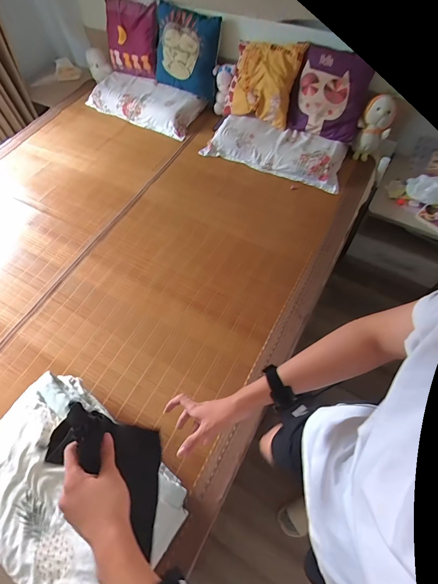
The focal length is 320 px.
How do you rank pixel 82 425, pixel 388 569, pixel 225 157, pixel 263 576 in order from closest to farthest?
pixel 388 569, pixel 82 425, pixel 263 576, pixel 225 157

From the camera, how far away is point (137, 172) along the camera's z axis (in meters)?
1.478

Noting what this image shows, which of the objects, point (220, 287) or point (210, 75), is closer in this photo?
point (220, 287)

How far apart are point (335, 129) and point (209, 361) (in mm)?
975

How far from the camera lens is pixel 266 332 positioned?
108.1 centimetres

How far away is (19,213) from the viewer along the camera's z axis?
1.465 m

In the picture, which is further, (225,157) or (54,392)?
(225,157)

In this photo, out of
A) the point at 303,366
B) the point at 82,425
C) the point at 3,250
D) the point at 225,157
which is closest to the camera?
the point at 82,425

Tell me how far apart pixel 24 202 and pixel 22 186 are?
0.381 ft

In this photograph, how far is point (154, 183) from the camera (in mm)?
1434

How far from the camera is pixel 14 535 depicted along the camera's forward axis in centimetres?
67.8

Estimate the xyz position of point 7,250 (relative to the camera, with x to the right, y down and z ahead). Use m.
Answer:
(-0.891, -0.173, 1.337)

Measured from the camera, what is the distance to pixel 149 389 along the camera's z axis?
0.999 meters

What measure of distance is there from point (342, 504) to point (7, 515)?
0.712m

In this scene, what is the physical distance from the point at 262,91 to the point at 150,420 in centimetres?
140.7

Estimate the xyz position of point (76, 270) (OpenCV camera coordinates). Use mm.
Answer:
(-563, -84, 1255)

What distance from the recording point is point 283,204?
129.3cm

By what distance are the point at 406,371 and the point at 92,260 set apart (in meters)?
1.199

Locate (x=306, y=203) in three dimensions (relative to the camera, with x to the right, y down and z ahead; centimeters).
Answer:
(35.5, -36.2, 129.3)

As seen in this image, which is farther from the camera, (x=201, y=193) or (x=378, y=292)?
(x=378, y=292)

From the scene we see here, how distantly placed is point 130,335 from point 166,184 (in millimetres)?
724

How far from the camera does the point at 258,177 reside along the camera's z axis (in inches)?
52.92

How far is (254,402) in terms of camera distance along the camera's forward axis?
51.4 cm
